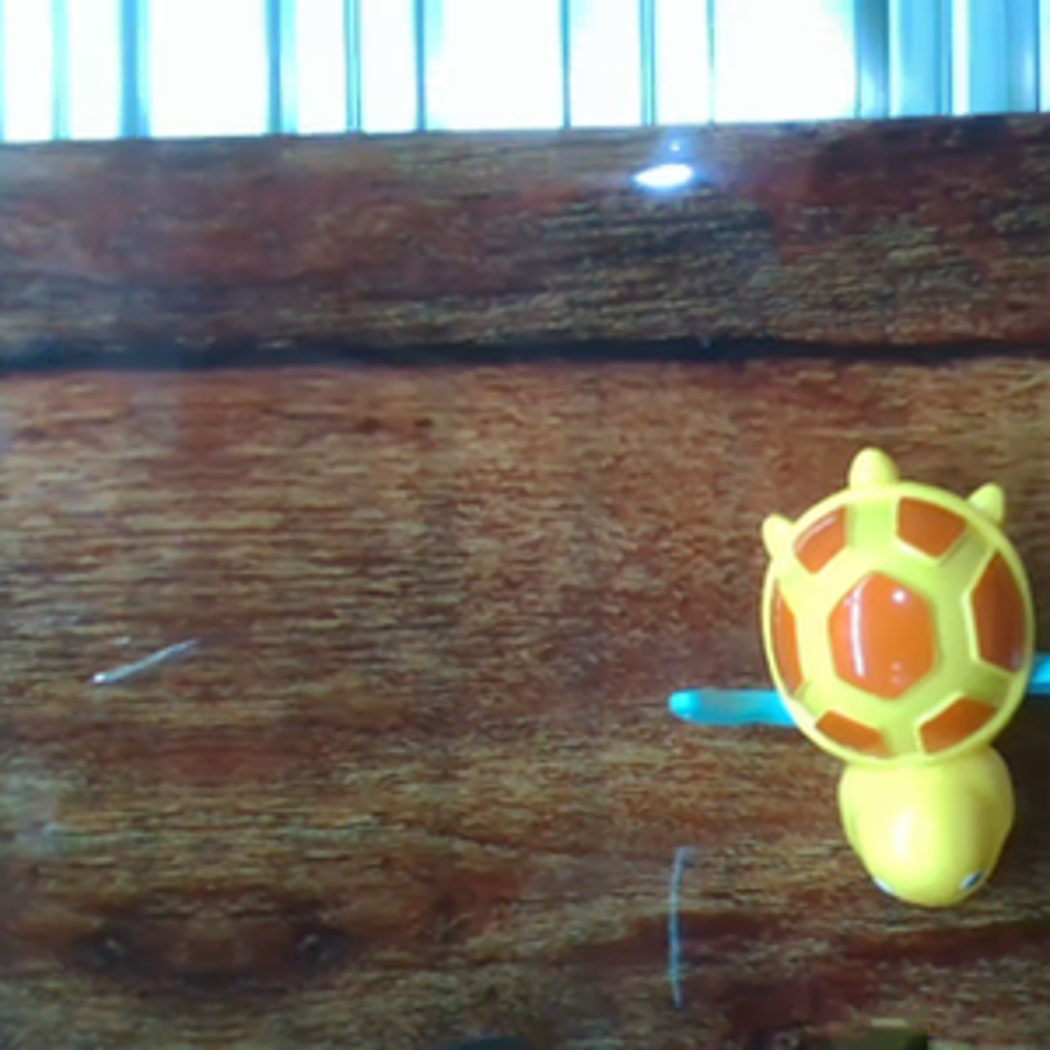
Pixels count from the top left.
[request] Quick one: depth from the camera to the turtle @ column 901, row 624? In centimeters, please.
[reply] Around 36.8 centimeters.
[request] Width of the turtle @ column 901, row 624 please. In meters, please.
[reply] Around 0.061 meters.
